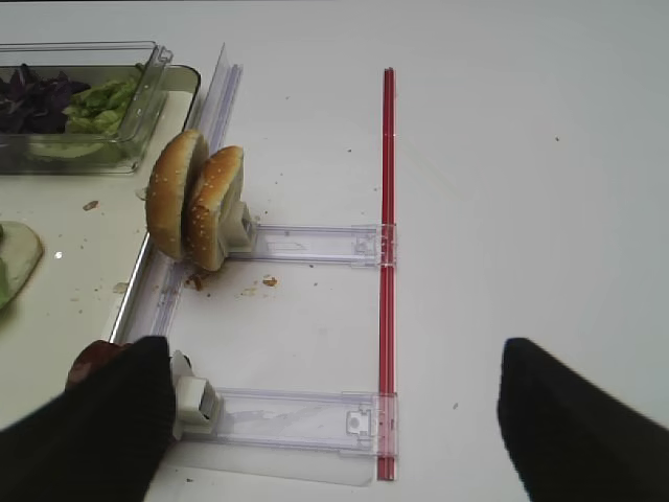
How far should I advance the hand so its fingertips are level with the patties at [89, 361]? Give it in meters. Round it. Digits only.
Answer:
0.14
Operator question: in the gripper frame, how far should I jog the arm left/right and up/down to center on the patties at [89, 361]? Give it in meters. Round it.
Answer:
left by 0.13, down by 0.09
